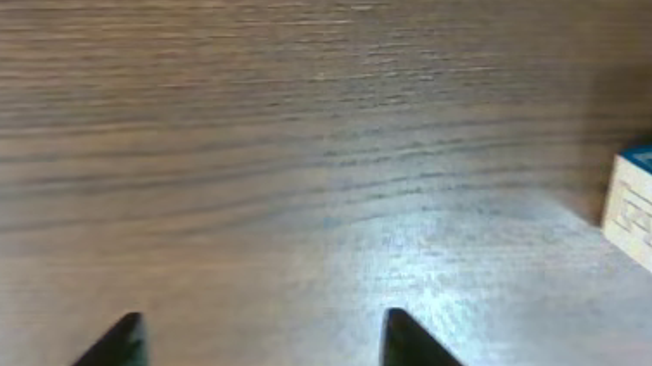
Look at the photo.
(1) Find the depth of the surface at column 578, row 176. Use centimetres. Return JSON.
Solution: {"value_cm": 19.0}
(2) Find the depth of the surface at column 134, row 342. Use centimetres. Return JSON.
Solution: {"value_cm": 8.3}
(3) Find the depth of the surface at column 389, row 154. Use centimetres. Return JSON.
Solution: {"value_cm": 16.8}
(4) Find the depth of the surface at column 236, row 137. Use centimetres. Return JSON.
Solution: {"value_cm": 15.3}
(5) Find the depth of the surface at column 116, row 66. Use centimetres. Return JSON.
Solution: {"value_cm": 13.6}
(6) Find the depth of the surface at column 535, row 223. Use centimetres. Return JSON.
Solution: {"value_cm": 19.5}
